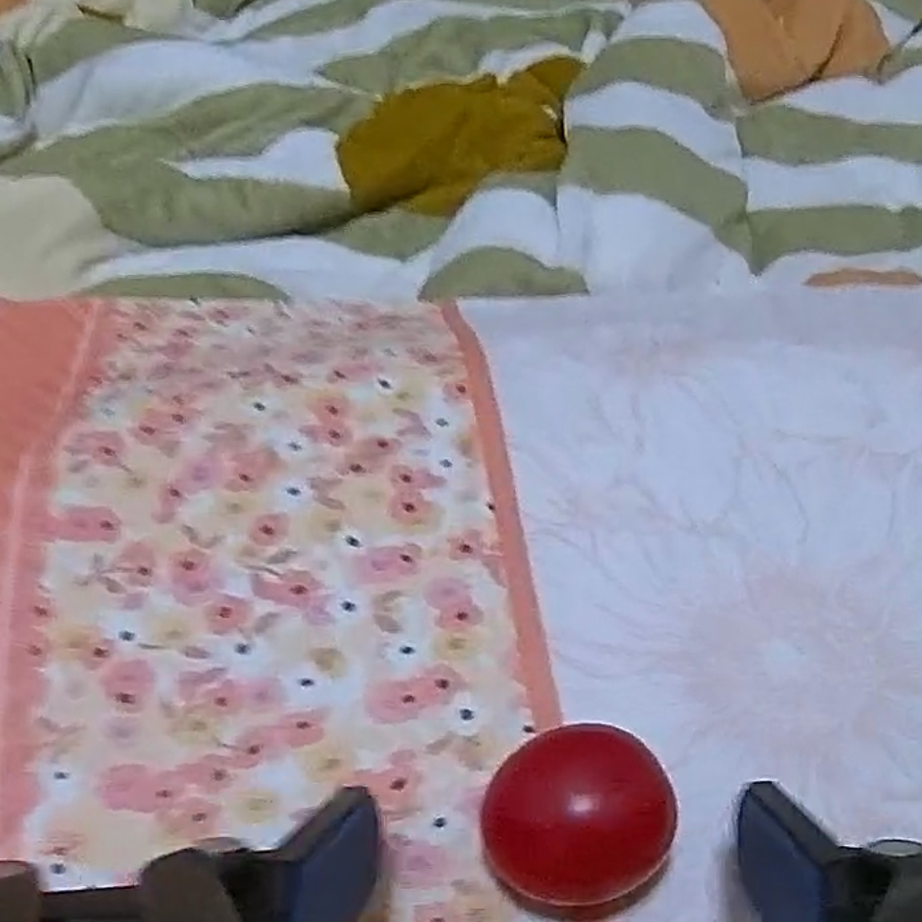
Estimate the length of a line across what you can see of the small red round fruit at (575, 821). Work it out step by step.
Physical size ≈ 3.3 cm
Edge pixels: (478, 821), (678, 821)
Size in pixels = 678 − 478 = 200 px
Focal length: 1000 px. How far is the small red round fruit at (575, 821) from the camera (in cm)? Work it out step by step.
Depth = focal length × physical size / size in pixels = 1000 × 3.3 / 200 = 16.5 cm
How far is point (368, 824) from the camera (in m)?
0.140
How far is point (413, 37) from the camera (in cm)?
70.5
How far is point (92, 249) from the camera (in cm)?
52.9
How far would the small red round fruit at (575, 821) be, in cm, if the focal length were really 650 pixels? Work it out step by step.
Depth = focal length × physical size / size in pixels = 650 × 3.3 / 200 = 10.7 cm
